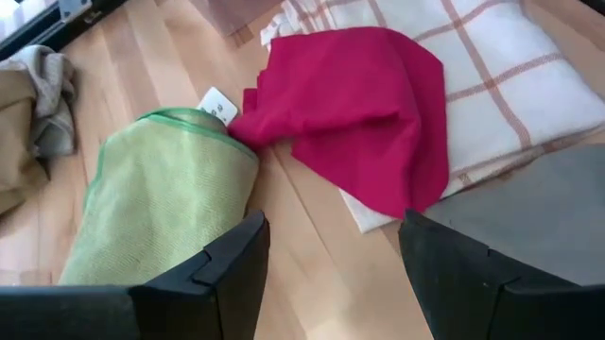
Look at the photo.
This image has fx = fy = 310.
Q: you're the gripper. is the red towel at (347, 95) less than 26 centimetres from your fingertips? Answer in JSON.
A: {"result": true}
Q: Please give the horizontal and the vertical move that line up the jaws with the checked white towel at (524, 105). In cm, please. Answer in JSON. Use signs: + is right and down.
A: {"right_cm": 14.5, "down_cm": -2.8}
Q: From the jaws, how far left or right is the green towel at (168, 190), in cm? Answer in JSON. Positive means right.
A: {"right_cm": -12.5}
Q: How far in the gripper's pointing direction does the checked white towel at (524, 105) lie beyond the fingertips, in cm? Answer in JSON.
A: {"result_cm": 12.2}
